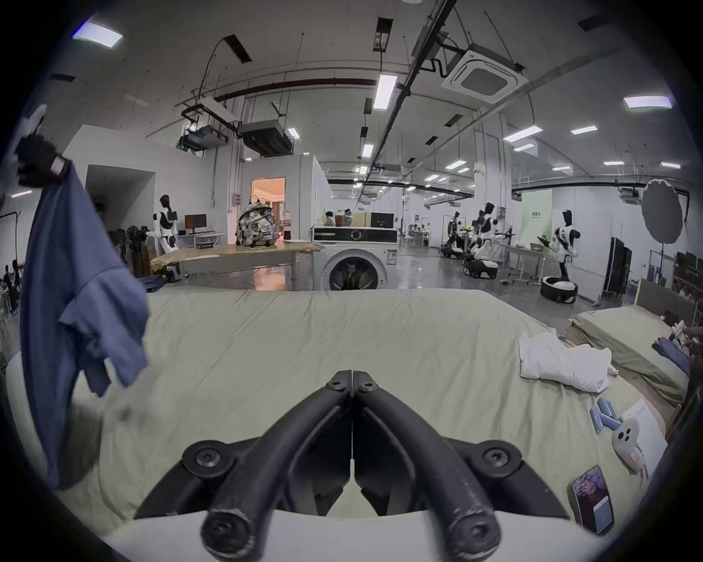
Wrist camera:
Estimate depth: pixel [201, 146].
Pixel [201, 146] lies at roughly 409.2cm from the camera.
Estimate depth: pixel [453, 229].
Pixel [453, 229] lies at roughly 612.9cm from the camera.
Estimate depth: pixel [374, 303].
Pixel [374, 303] lies at roughly 77.9cm from the camera.
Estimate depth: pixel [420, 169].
Pixel [420, 169] lies at roughly 728.4cm from the camera.
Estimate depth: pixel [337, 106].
Pixel [337, 106] lies at roughly 550.5cm from the camera.
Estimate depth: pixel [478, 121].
Pixel [478, 121] lies at roughly 400.7cm from the camera.
